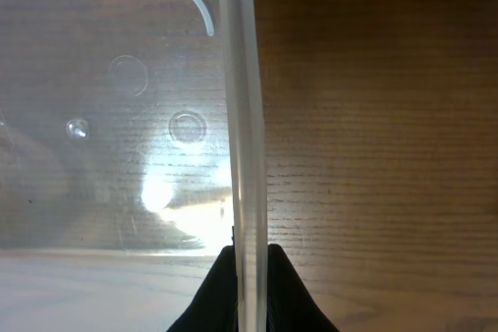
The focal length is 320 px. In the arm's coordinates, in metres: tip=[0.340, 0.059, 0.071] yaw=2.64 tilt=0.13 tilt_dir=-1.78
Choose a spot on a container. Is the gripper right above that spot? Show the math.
Container: pixel (99, 104)
Where the gripper would land: (255, 172)
Error right in the picture ≈ -0.082 m
Error up in the picture ≈ 0.036 m
Picture right, in the arm's axes = (cos(yaw), sin(yaw)) = (cos(2.64), sin(2.64)) = (-0.877, 0.481)
Picture up, in the arm's axes = (-sin(yaw), cos(yaw)) = (-0.481, -0.877)
Move = error right × picture right + error up × picture up = -0.082 × (-0.877, 0.481) + 0.036 × (-0.481, -0.877) = (0.055, -0.071) m
Target = tip + move = (0.340, 0.059) + (0.055, -0.071) = (0.395, -0.012) m
Distance to move = √(0.055² + (-0.071)²) = 0.090 m
Lined up (within 0.02 m)? 0.090 ≥ 0.02, so no
